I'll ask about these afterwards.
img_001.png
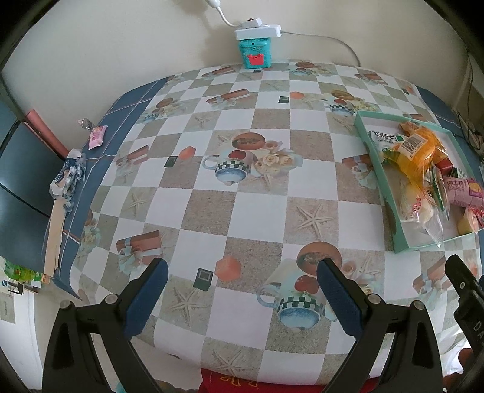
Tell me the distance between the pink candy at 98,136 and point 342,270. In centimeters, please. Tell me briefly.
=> Looks like 61.6 cm.
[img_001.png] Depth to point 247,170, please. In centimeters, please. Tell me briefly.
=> Around 25.2 cm.
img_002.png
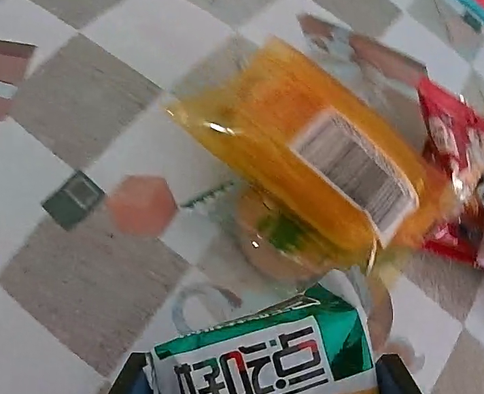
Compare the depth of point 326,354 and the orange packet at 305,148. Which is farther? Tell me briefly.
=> The orange packet at 305,148 is deeper.
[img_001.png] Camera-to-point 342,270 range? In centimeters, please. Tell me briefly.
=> Close to 17.5 cm.
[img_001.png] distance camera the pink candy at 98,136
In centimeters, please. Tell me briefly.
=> I'd say 37.9 cm.
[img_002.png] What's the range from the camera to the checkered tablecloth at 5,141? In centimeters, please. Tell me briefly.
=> It's roughly 17.8 cm from the lens.
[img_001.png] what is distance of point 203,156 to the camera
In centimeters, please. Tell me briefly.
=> 27.9 cm, roughly.
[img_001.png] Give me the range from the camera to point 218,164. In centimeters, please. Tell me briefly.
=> The depth is 26.6 cm.
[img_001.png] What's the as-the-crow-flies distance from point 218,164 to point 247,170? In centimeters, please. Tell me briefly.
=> Roughly 4.5 cm in a straight line.
